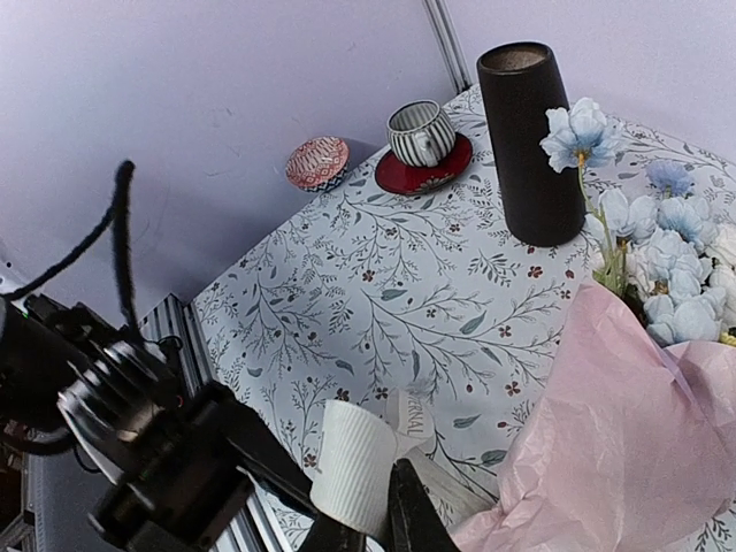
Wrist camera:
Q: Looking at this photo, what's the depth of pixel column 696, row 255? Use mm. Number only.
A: 225
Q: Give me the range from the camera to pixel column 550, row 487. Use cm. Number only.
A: 21.1
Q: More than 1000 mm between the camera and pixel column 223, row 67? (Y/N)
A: N
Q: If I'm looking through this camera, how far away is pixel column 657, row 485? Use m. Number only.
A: 0.157
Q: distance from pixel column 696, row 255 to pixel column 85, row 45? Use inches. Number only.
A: 29.7
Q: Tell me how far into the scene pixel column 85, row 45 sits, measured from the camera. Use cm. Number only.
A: 39.8
